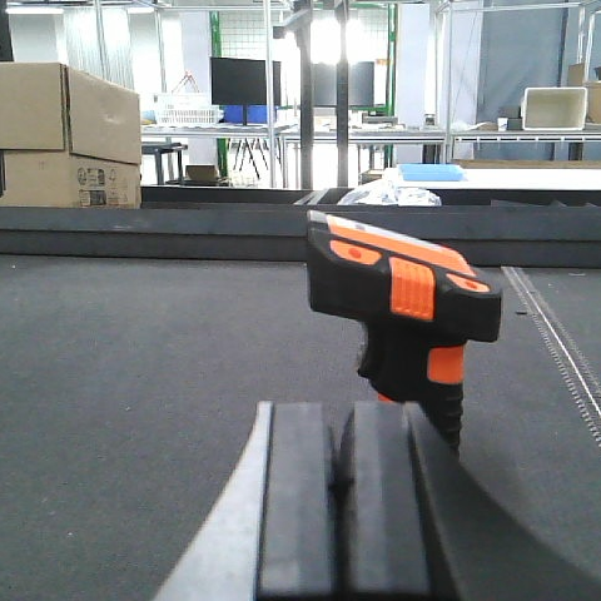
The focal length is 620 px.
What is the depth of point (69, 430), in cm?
47.2
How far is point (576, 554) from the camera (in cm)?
34.1
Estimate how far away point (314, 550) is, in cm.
8.1
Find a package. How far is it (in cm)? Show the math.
Pixel: (35, 134)
Endpoints: (38, 206), (40, 64)
Size in pixels = sqrt((40 - 38)^2 + (206 - 64)^2) = 142 px
Physical size: about 21.5 cm
Distance = focal length * physical size / size in pixels = 620 * 21.5 / 142 = 93.9 cm
